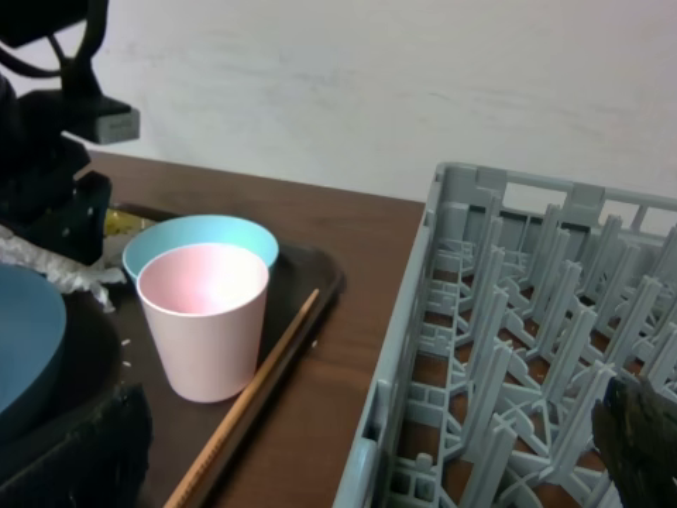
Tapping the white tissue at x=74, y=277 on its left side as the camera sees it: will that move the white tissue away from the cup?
no
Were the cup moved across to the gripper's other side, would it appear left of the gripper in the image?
no
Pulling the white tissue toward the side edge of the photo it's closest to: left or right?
left
